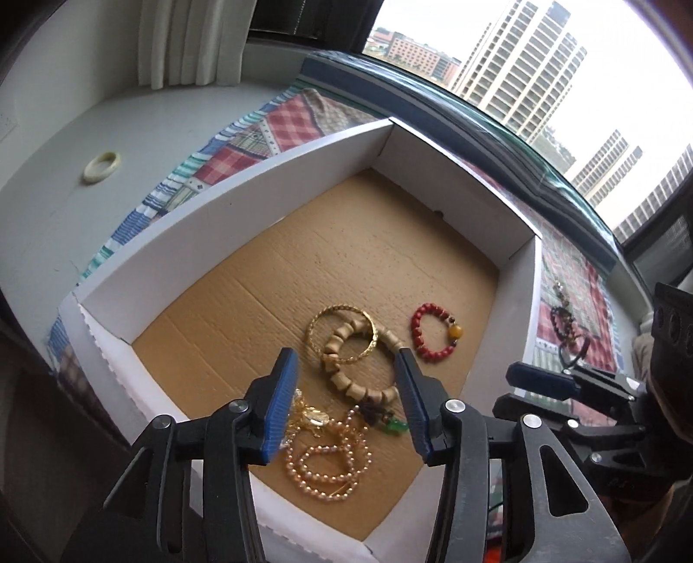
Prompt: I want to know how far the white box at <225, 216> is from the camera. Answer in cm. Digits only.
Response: 21.5

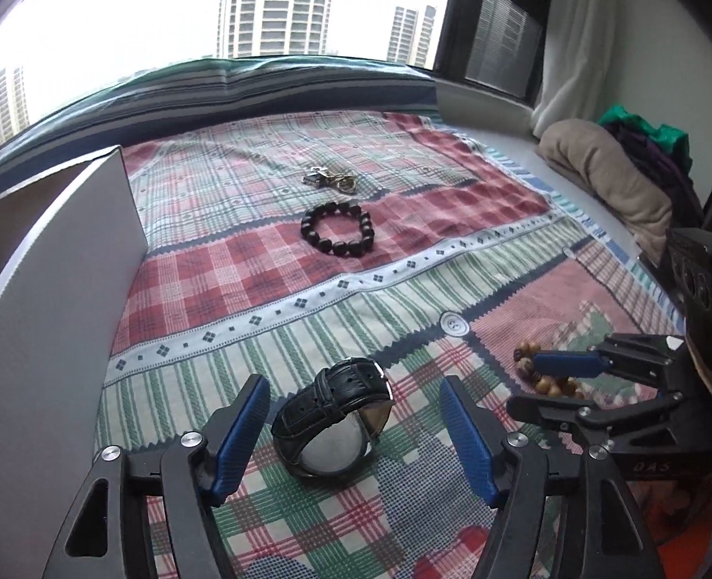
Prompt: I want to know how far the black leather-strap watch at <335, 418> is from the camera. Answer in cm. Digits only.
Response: 9.3

